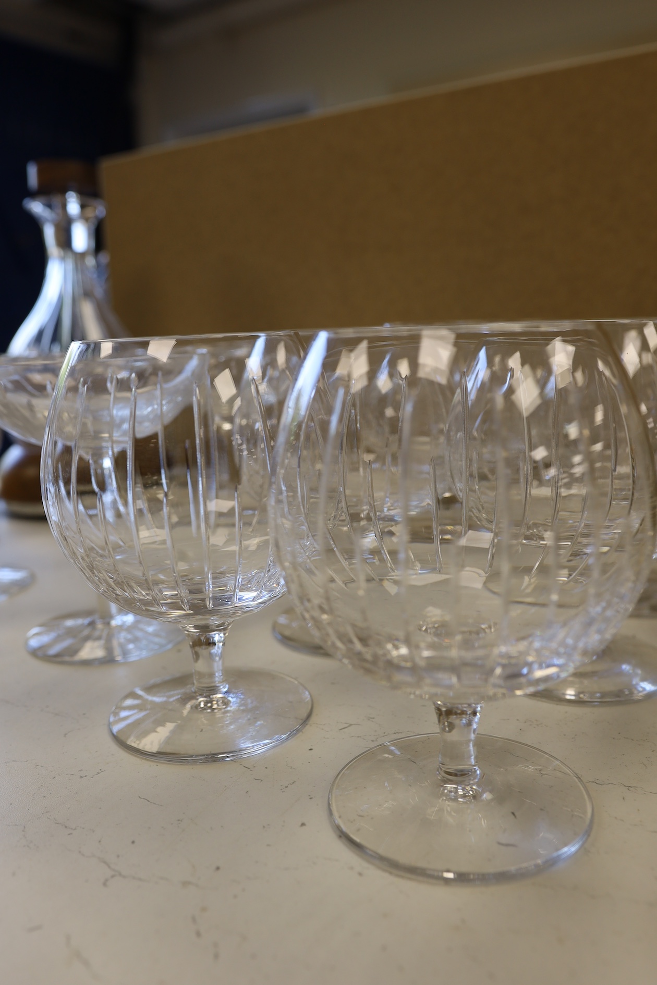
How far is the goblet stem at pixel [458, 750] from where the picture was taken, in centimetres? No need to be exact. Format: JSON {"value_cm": 32}
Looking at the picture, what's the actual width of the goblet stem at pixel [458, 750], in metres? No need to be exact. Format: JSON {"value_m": 0.01}
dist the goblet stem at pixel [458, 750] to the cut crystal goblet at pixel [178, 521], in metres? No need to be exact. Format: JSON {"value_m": 0.10}
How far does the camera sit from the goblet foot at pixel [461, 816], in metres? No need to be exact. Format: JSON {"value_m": 0.31}
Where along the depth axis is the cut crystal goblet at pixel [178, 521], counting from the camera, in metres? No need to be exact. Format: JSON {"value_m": 0.35}
